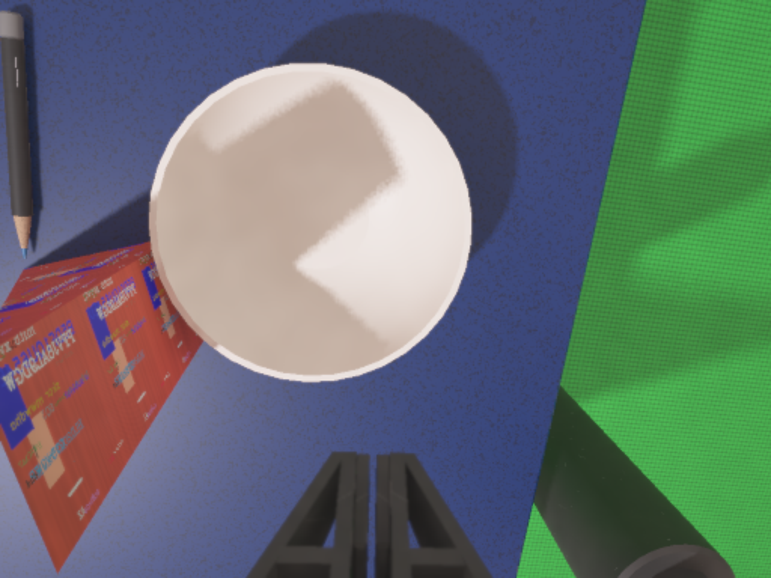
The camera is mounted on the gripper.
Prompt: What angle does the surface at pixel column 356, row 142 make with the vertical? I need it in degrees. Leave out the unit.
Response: 51

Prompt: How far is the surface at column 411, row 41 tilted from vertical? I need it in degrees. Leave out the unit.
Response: 90

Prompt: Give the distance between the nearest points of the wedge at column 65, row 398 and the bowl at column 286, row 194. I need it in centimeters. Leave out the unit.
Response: 0.4

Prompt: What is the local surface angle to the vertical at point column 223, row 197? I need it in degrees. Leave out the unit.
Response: 47

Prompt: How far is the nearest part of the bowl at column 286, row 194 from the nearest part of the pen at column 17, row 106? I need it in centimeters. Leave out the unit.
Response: 8.1

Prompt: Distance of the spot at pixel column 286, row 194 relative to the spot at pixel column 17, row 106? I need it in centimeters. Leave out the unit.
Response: 13.1

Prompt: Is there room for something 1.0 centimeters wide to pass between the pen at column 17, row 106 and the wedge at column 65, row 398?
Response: Nope

